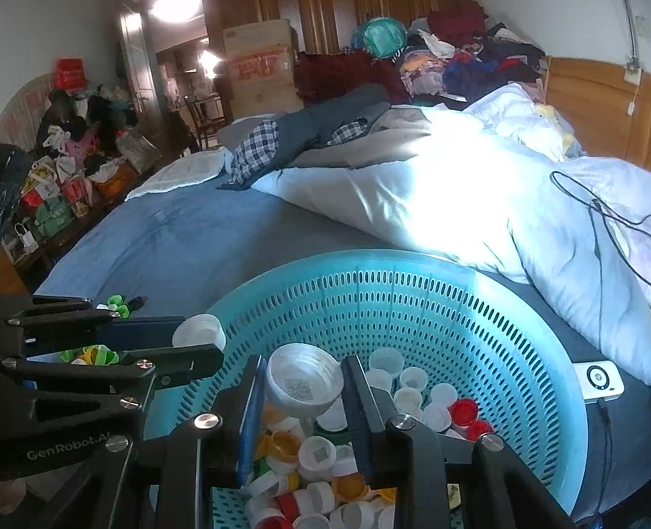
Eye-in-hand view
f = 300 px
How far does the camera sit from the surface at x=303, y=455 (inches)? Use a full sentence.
The camera sees the surface at x=303, y=455 at a depth of 8.3 in.

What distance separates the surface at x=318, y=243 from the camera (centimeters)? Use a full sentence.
Measured from the camera, the surface at x=318, y=243 is 58.0 cm away.

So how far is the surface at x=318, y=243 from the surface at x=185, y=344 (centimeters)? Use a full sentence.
Going straight from the surface at x=318, y=243 to the surface at x=185, y=344 covers 44.4 cm.

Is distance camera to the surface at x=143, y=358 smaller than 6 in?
yep

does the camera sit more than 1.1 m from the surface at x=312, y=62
yep

